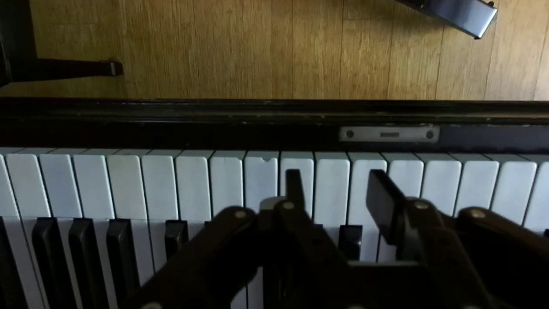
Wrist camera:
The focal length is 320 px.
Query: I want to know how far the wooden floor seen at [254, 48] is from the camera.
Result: Around 90.6 centimetres.
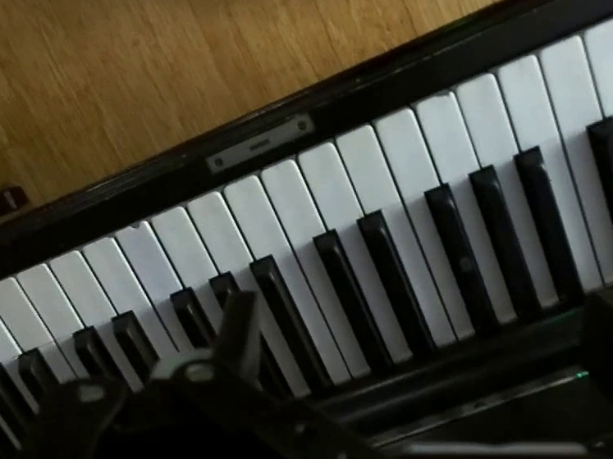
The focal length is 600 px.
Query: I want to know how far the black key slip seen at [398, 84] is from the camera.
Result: Around 35.0 centimetres.
